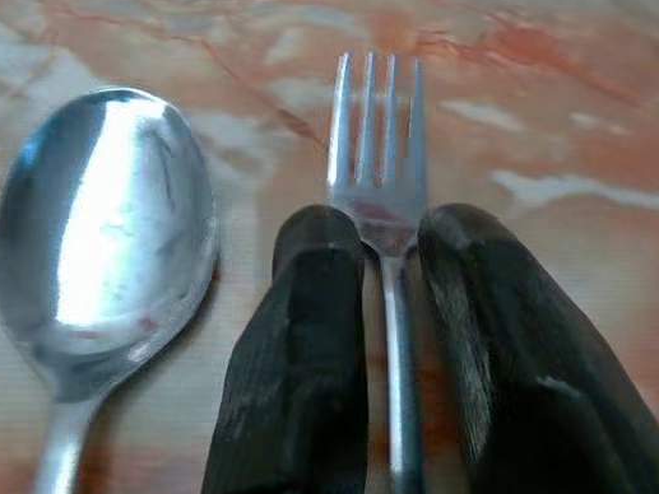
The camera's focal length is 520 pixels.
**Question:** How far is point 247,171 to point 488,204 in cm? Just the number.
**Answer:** 5.3

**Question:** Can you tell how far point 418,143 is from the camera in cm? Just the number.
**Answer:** 12.6

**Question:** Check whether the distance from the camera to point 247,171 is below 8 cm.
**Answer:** No

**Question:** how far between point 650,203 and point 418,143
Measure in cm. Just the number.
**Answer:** 5.7

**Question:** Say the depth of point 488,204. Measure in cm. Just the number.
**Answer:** 11.3

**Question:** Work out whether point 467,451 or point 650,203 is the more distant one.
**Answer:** point 650,203

